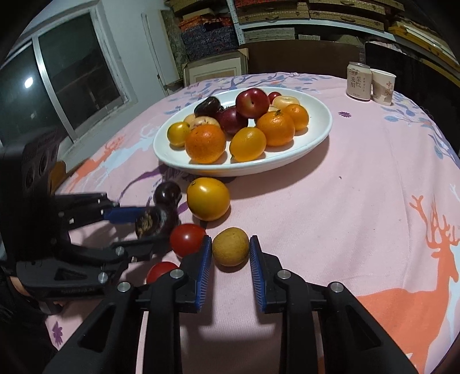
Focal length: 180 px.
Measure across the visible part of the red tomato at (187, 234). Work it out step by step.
Actual span: about 2.8 cm
Edge pixels: (178, 256), (192, 223)
Apparent span = sqrt((192 - 178)^2 + (256 - 223)^2) = 36 px
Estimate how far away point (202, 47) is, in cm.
118.8
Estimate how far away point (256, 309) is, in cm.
10.2
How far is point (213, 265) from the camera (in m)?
0.133
